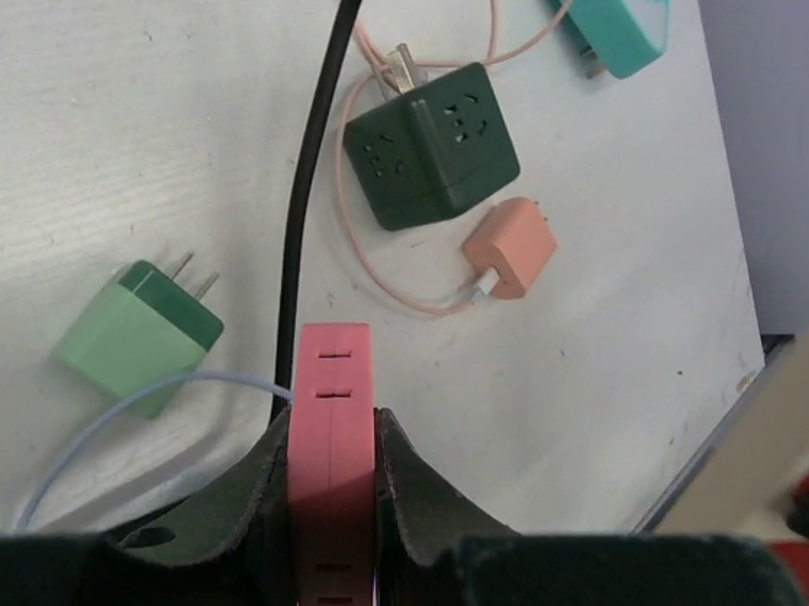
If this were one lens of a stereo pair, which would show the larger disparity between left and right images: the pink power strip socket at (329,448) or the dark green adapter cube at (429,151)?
the pink power strip socket

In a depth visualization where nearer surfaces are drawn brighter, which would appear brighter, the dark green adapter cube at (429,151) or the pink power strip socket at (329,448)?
the pink power strip socket

